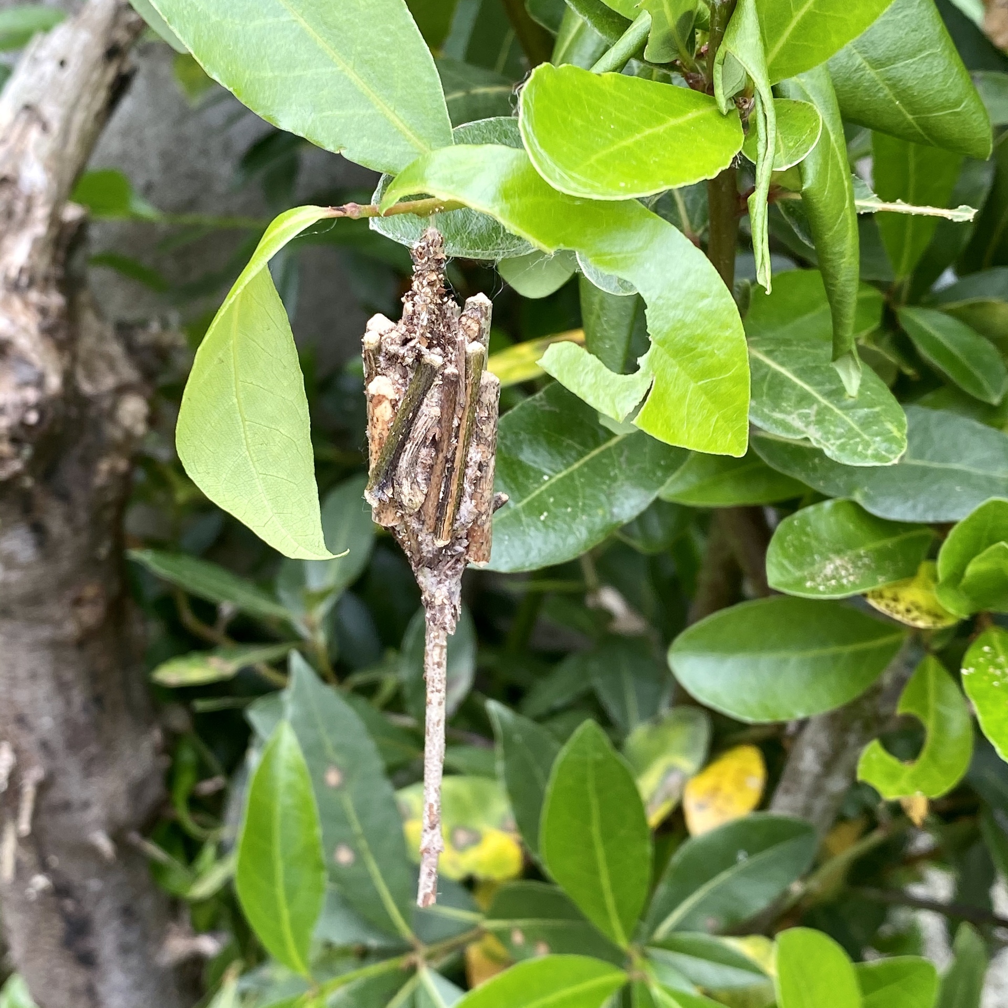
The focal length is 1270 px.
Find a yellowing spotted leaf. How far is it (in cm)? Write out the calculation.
Pixel: (468, 829)
Edge pixels: (404, 787), (521, 864)
Size in pixels = √((521 - 404)² + (864 - 787)²) = 140 px
True size ≈ 2.4 cm
Depth = focal length × true size / size in pixels = 1270 × 2.4 / 140 = 21.8 cm
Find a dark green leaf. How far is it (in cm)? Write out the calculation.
Pixel: (352, 805)
Edge pixels: (297, 655), (400, 935)
Size in pixels = √((400 - 297)² + (935 - 655)²) = 298 px
True size ≈ 4.9 cm
Depth = focal length × true size / size in pixels = 1270 × 4.9 / 298 = 20.9 cm
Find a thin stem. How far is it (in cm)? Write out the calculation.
Pixel: (432, 757)
Edge pixels: (428, 904), (434, 614)
Size in pixels = √((434 - 428)² + (904 - 614)²) = 290 px
True size ≈ 3.1 cm
Depth = focal length × true size / size in pixels = 1270 × 3.1 / 290 = 13.6 cm
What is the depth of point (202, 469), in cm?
12.3
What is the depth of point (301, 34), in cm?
12.0
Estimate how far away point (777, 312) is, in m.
0.160
